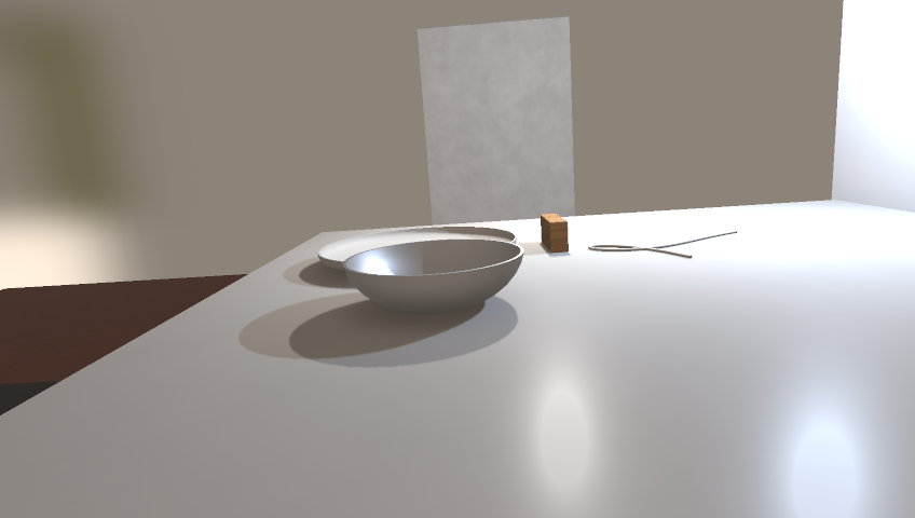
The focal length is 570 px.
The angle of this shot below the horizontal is 11 deg.
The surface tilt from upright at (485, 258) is 33 deg.
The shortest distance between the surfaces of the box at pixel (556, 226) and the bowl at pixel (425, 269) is 7in.
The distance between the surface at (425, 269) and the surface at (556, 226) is 9in.
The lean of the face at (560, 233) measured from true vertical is 0 deg.
